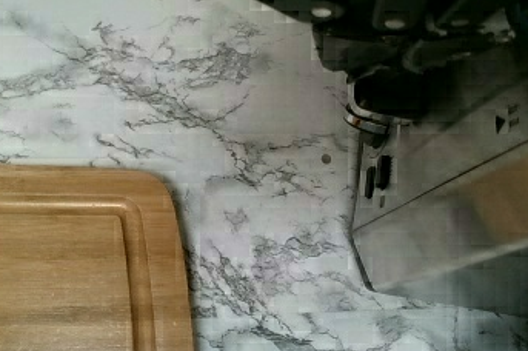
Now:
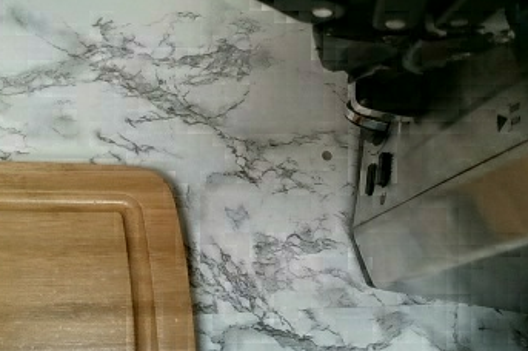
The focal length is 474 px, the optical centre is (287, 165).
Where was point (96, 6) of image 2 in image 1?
[95, 10]
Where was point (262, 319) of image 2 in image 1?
[261, 323]
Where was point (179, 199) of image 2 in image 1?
[178, 202]
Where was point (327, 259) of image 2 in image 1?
[326, 262]
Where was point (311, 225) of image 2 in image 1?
[311, 228]
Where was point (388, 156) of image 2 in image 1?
[387, 159]
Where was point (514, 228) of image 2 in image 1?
[514, 230]
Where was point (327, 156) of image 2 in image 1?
[326, 159]
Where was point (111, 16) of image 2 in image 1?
[111, 19]
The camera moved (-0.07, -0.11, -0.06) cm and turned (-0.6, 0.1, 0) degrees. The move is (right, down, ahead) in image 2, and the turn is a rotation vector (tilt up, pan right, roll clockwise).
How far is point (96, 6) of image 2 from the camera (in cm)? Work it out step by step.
Match in image 1: (95, 10)
Lens distortion: small
Corrected for the turn = (95, 10) rotated by (0.6, -0.1, 0) degrees = (93, 4)
Disparity in x = 93 - 96 = -3 px, too small to triangulate
Depth by eye ~ 28.0 cm
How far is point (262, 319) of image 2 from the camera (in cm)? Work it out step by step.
Match in image 1: (261, 323)
Lens distortion: small
Corrected for the turn = (261, 323) rotated by (0.6, -0.1, 0) degrees = (260, 318)
Disparity in x = 260 - 262 = -2 px, too small to triangulate
Depth by eye ~ 24.5 cm
